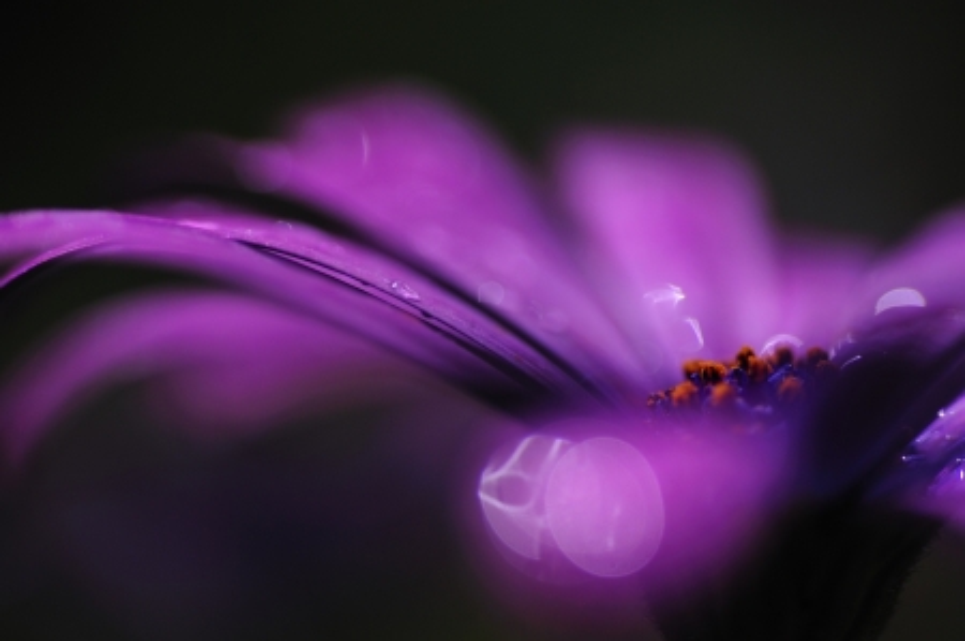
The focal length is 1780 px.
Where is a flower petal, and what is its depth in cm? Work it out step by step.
Position in the image: (442, 217)
Edges: (297, 118), (648, 384)
Size in pixels = sqrt((648 - 297)^2 + (384 - 118)^2) = 440 px
Physical size: about 2.4 cm
Depth = focal length * physical size / size in pixels = 1780 * 2.4 / 440 = 9.7 cm
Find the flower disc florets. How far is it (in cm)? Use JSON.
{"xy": [749, 384], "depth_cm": 8.1}
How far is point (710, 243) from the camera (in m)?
0.11
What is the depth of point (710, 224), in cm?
11.5
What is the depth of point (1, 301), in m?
0.06
